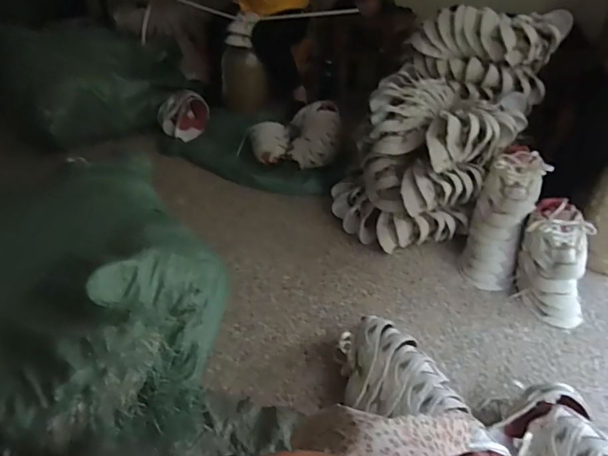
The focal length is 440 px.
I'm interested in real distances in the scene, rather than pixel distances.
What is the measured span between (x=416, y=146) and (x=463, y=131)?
13.6 centimetres

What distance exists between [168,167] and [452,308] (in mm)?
1149

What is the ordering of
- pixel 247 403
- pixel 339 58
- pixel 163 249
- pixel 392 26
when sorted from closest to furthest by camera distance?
pixel 163 249
pixel 247 403
pixel 392 26
pixel 339 58

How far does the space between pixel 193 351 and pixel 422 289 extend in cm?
68.3

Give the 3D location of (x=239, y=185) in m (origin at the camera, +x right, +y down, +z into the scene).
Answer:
(-0.243, -0.161, 1.658)

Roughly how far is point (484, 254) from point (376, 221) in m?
0.319

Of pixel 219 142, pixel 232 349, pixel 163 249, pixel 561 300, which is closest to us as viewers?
pixel 163 249

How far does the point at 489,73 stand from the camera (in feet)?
4.827

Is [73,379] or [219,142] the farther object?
[219,142]

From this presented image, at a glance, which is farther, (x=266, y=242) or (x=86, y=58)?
(x=86, y=58)

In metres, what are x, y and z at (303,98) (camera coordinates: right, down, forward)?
(-0.005, -0.635, 2.168)

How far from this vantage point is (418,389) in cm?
84.3

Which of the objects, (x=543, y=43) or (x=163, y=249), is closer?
(x=163, y=249)

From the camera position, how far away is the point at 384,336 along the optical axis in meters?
0.942

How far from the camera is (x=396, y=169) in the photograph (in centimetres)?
132.0

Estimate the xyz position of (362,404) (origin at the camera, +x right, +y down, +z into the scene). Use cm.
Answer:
(11.2, 34.0, 85.0)

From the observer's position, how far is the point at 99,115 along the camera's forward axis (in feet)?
5.647

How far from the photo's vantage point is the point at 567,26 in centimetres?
142.0

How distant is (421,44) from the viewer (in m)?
1.557

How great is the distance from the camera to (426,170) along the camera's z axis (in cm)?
128.6

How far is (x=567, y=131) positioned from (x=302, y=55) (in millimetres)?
1217

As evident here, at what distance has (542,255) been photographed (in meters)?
1.161

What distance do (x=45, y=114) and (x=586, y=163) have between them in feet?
5.823
